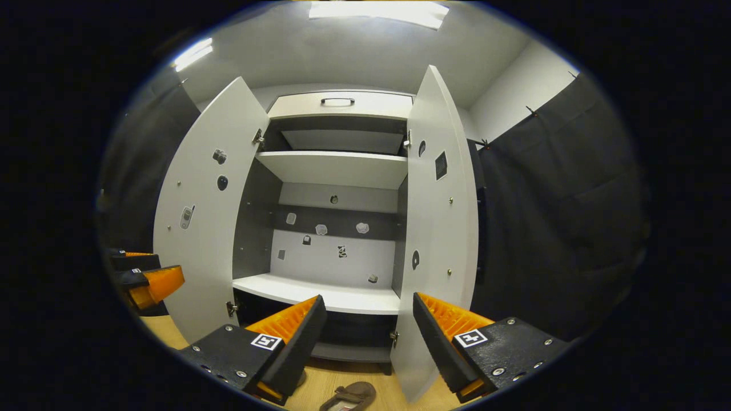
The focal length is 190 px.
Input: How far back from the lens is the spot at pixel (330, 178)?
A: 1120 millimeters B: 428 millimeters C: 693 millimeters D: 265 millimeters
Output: C
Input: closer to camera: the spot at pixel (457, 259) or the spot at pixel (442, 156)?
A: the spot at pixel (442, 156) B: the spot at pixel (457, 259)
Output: B
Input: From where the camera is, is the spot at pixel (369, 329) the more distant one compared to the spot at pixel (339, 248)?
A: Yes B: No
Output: B
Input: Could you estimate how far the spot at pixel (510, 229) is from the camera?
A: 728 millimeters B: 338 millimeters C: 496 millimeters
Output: A
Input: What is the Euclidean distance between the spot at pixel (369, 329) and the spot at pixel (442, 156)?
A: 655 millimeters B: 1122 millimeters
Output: A
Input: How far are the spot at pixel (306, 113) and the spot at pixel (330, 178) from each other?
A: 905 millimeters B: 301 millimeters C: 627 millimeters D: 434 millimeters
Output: B
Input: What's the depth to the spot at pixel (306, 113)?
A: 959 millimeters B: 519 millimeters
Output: B
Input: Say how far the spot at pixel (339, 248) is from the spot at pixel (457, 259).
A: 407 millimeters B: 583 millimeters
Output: B
